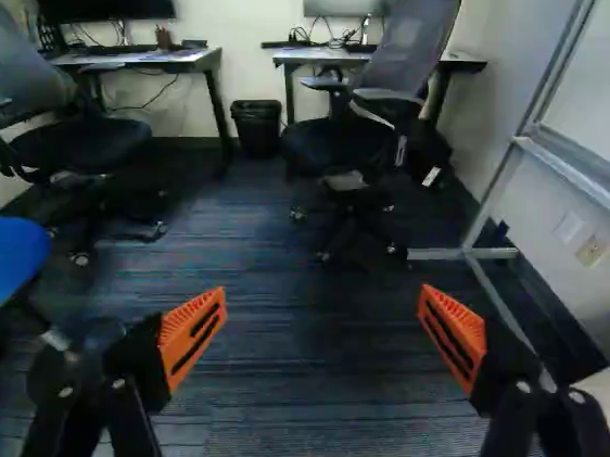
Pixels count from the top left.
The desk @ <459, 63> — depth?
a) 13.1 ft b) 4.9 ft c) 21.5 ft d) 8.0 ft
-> b
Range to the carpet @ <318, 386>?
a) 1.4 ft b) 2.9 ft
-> b
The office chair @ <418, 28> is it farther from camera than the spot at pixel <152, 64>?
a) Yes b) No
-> b
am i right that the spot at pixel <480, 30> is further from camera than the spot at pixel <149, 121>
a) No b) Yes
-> a
